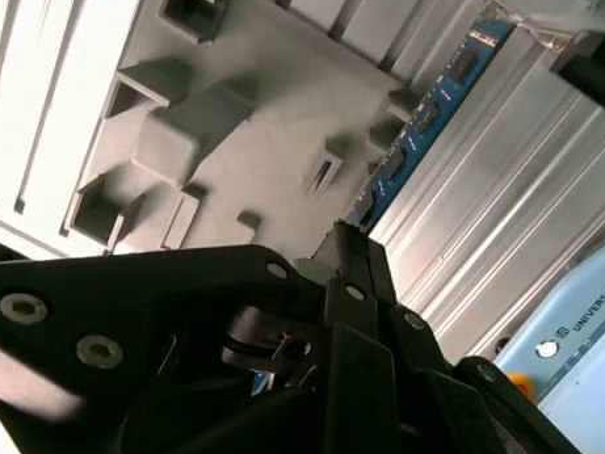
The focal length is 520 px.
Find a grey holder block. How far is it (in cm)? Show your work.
Location: (162, 80)
Opposite edges: (111, 92), (191, 76)
Apparent size = √((191 - 111)² + (92 - 76)²) = 82 px
Real size ≈ 5.7 cm
Depth = focal length · real size / apparent size = 520 · 5.7 / 82 = 36.1 cm
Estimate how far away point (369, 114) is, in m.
0.36
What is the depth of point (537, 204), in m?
0.39
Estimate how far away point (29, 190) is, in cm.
42.1
